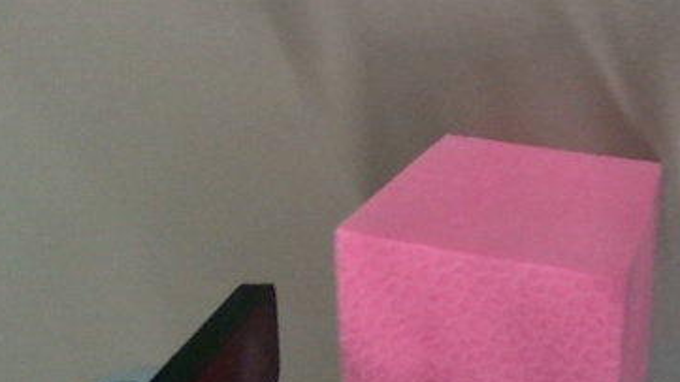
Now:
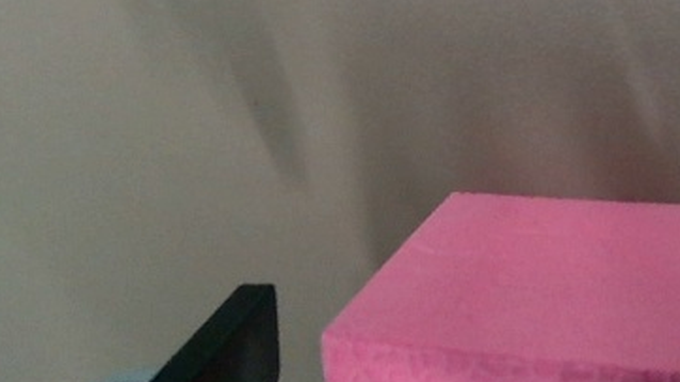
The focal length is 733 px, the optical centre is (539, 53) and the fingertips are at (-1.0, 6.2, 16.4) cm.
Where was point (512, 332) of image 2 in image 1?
[491, 239]
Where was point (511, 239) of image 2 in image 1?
[491, 175]
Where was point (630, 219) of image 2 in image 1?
[595, 167]
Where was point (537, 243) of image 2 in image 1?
[513, 179]
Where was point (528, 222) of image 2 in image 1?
[509, 162]
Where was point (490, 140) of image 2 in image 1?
[480, 93]
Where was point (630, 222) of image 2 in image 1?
[595, 170]
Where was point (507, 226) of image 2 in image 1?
[491, 164]
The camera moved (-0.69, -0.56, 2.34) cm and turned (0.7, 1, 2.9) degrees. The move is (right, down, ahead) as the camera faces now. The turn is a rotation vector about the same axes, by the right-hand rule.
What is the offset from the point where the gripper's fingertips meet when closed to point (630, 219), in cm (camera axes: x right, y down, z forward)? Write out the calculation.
Same point in image 1: (595, 167)
Lens distortion: small
Without the rotation = (595, 167) rotated by (-0.7, -1, -2.9) degrees = (588, 173)
Shift in y = 173 - 219 = -46 px
Pixels from centre = 173 - 53 = 120 px
Depth = (focal length * move down - pixels from centre * move ahead) / shift = (733 * (-0.56) - 120 * 2.34) / (-46) = (-410.48 - 280.8) / (-46) = -691.28 / (-46) = 15.0 cm
Right of the camera = (x - centre x) * depth / focal length = (630 - 539) * 15.0 / 733 = 1.9 cm
Down from the camera = (y - centre y) * depth / focal length = (219 - 53) * 15.0 / 733 = 3.4 cm
From the fingertips = (right, down, depth) - fingertips = (1.9, 3.4, 15.0) - (-1.0, 6.2, 16.4) = (2.9, -2.8, -1.4) cm
Between the fingers? no
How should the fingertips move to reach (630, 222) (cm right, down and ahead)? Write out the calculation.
Same point in image 1: (595, 170)
Lens distortion: small
Without the rotation = (595, 170) rotated by (-0.7, -1, -2.9) degrees = (588, 176)
Shift in y = 176 - 222 = -46 px
Pixels from centre = 176 - 53 = 123 px
Depth = (focal length * move down - pixels from centre * move ahead) / shift = (733 * (-0.56) - 123 * 2.34) / (-46) = (-410.48 - 287.82) / (-46) = -698.3 / (-46) = 15.2 cm
Right of the camera = (x - centre x) * depth / focal length = (630 - 539) * 15.2 / 733 = 1.9 cm
Down from the camera = (y - centre y) * depth / focal length = (222 - 53) * 15.2 / 733 = 3.5 cm
From the fingertips = (right, down, depth) - fingertips = (1.9, 3.5, 15.2) - (-1.0, 6.2, 16.4) = (2.9, -2.7, -1.2) cm
Between the fingers? no
